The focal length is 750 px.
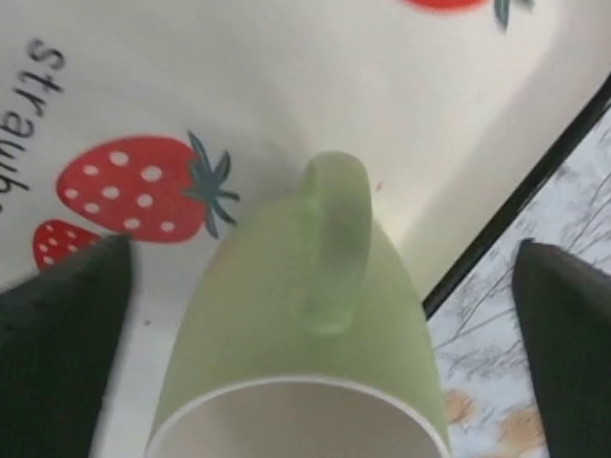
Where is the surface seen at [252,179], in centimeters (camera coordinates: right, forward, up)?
(-1.9, 26.8, 1.8)

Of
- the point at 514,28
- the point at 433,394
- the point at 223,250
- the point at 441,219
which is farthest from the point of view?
the point at 441,219

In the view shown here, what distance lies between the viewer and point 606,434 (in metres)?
0.11

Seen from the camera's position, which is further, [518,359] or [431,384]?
[518,359]

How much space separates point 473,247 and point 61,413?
17.8 centimetres

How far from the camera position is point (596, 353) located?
0.357 ft

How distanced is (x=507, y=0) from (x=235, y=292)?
0.12 metres

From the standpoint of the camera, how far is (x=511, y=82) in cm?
24.2

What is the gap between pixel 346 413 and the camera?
0.823 ft

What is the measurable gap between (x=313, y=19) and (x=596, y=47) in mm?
90

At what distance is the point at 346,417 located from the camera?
250mm

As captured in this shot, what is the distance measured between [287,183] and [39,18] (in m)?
0.10

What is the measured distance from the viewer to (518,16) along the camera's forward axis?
22.9cm

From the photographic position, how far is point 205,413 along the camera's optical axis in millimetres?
234

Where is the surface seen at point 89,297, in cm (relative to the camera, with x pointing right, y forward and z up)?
(-3.6, 12.8, -1.1)

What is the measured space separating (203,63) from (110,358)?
126 mm

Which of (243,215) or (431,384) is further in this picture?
(243,215)

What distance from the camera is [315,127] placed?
255 millimetres

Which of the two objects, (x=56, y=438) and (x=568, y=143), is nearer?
(x=56, y=438)

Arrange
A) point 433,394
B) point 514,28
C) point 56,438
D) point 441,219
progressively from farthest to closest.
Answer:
point 441,219, point 514,28, point 433,394, point 56,438

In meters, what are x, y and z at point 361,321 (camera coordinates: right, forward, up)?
(0.015, 0.196, -0.024)

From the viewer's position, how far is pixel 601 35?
22.5cm

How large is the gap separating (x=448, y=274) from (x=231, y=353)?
109 millimetres
